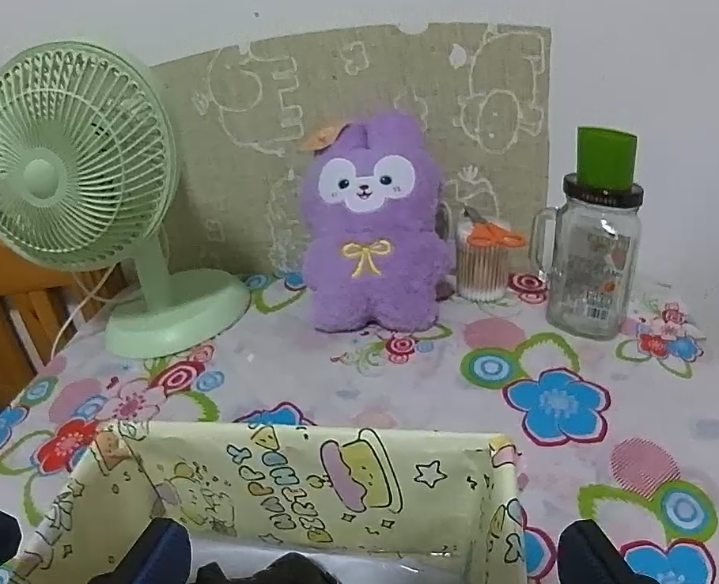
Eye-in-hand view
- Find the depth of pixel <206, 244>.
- 599mm.
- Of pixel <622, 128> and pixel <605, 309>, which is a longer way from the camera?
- Pixel <622, 128> is the more distant one.
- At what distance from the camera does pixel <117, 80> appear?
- Roughly 314mm from the viewpoint.
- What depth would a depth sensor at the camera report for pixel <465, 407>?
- Pixel <465, 407> sits about 342mm away.
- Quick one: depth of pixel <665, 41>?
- 392mm from the camera.
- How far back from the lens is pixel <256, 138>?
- Pixel <256, 138> sits about 528mm away.
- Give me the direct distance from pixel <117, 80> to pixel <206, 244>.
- About 303mm.
